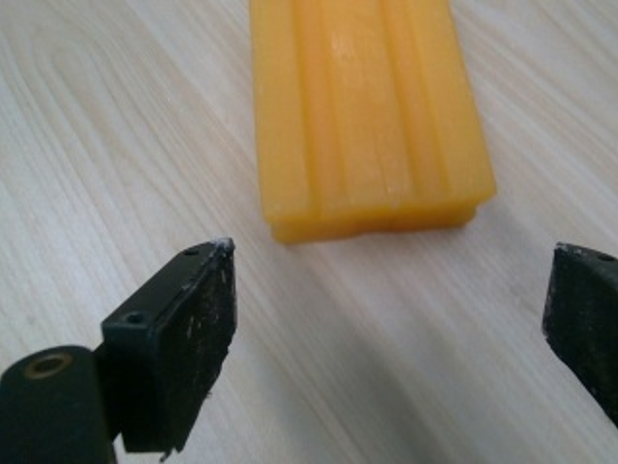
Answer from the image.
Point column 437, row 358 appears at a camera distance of 5.4 in.
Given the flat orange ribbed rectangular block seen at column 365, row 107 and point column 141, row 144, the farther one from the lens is point column 141, row 144.
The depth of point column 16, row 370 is 2.5 in.
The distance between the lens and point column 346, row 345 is 5.5 in.
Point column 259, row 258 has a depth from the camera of 5.9 in.
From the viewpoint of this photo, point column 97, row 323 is 5.8 in away.
